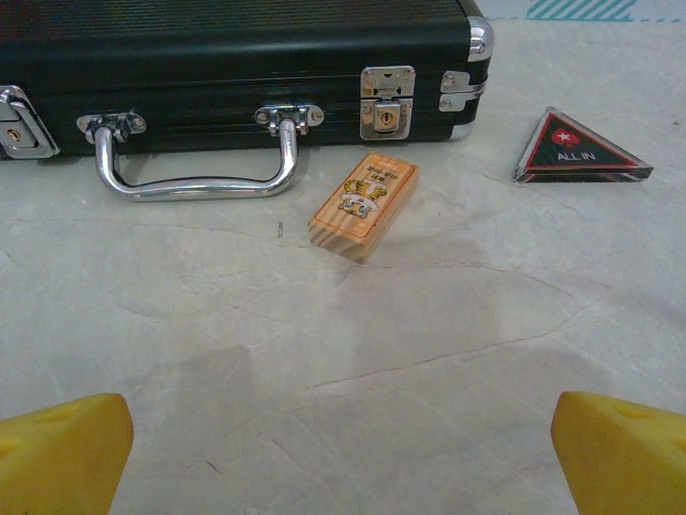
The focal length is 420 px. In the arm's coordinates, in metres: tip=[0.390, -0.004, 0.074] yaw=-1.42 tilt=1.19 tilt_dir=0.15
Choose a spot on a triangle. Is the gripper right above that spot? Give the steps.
Triangle: pixel (565, 152)
Where the gripper would land: (341, 486)
Offset right in the picture ~ 0.123 m
Offset up in the picture ~ 0.157 m
Picture right, in the arm's axes = (cos(yaw), sin(yaw)) = (cos(-1.42), sin(-1.42)) = (0.150, -0.989)
Picture up, in the arm's axes = (-sin(yaw), cos(yaw)) = (0.989, 0.150)
Move = offset right * picture right + offset up * picture up = 0.123 * (0.150, -0.989) + 0.157 * (0.989, 0.150) = (0.174, -0.098) m
New position = tip + move = (0.390, -0.004) + (0.174, -0.098) = (0.564, -0.102) m
Distance to move = sqrt(0.174**2 + (-0.098)**2) = 0.200 m
Lined up (within 0.02 m)? 0.200 >= 0.02, so no
